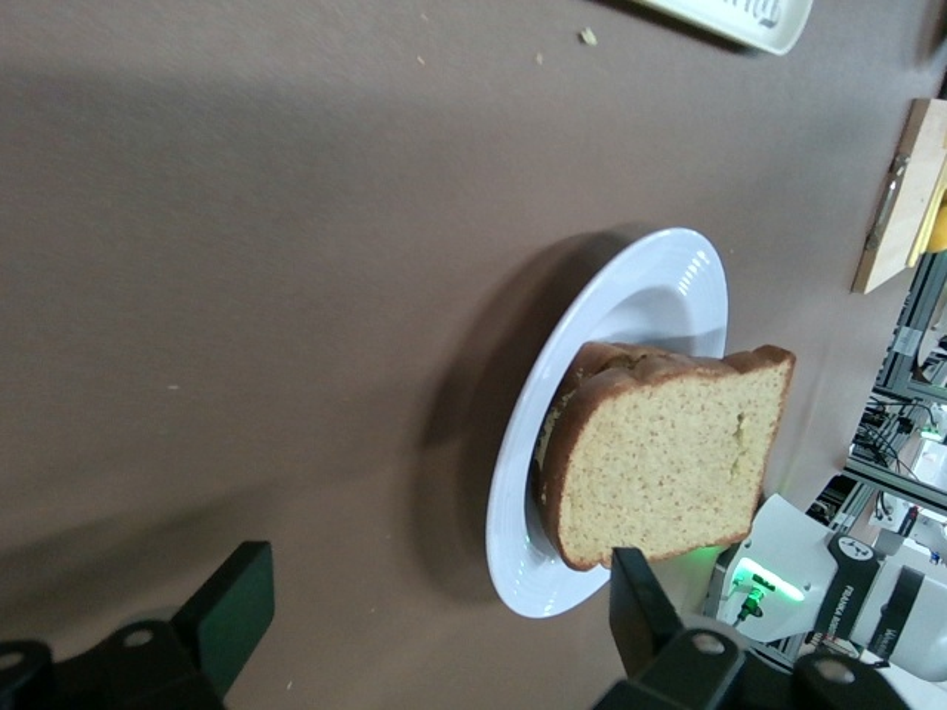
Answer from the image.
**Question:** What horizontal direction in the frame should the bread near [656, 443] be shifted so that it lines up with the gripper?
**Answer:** left

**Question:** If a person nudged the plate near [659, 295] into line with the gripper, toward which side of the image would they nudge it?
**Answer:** left

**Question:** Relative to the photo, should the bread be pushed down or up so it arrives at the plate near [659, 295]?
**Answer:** up

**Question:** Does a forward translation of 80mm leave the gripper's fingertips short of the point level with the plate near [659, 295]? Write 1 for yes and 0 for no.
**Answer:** 1

